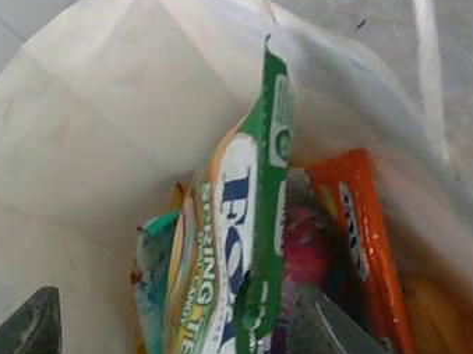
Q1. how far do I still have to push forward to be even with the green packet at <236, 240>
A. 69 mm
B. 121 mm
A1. A. 69 mm

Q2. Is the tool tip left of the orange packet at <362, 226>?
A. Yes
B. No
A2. A. Yes

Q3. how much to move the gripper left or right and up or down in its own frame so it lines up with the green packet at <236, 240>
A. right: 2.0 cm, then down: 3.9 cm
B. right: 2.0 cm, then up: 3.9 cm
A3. A. right: 2.0 cm, then down: 3.9 cm

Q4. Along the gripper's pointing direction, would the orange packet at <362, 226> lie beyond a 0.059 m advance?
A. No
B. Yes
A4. B. Yes

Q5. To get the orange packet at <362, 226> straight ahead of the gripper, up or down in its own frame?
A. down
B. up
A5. A. down

